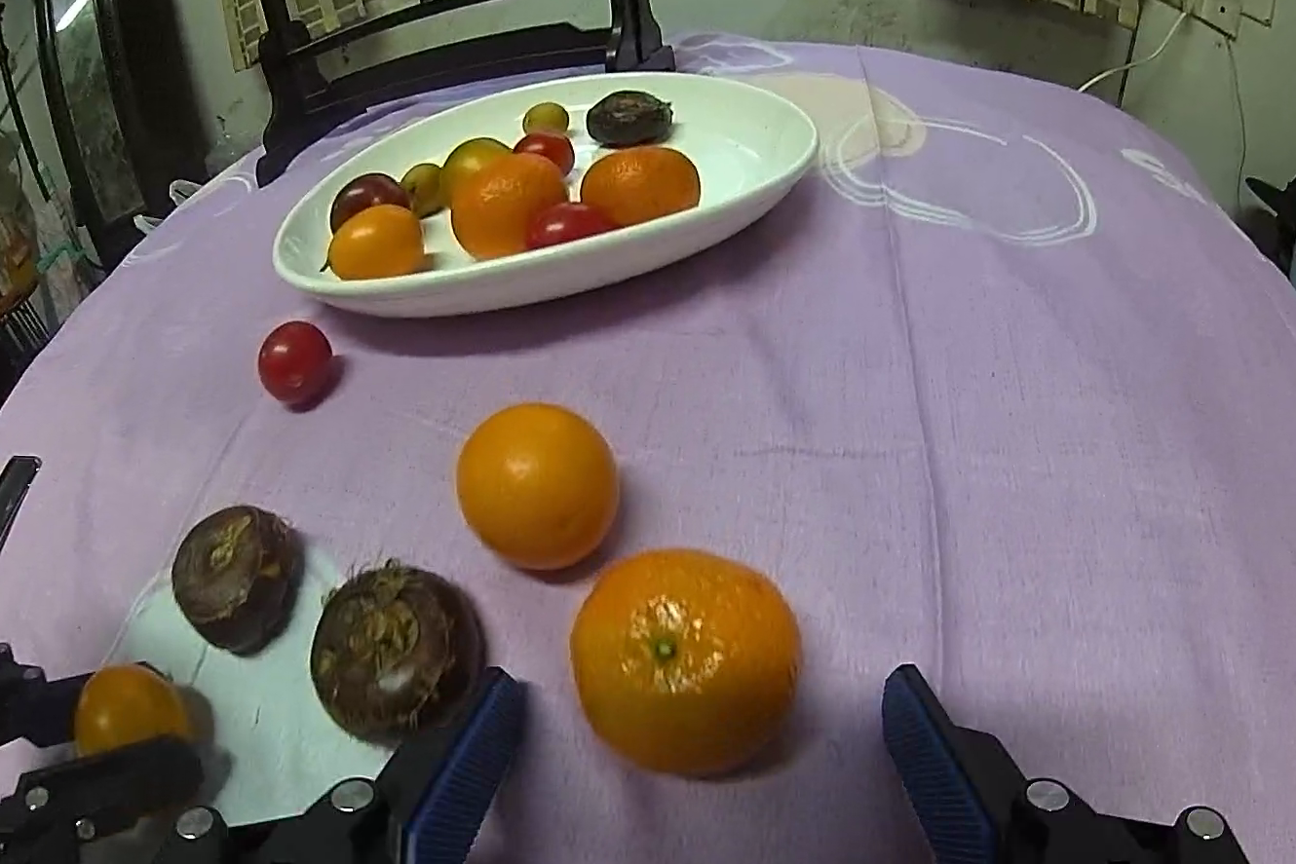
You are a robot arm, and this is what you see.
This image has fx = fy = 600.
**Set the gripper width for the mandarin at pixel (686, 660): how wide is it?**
About 1.6 inches, judging by the image.

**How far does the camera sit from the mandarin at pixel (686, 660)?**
About 3.8 inches from the camera.

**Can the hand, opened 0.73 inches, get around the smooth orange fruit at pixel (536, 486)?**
no

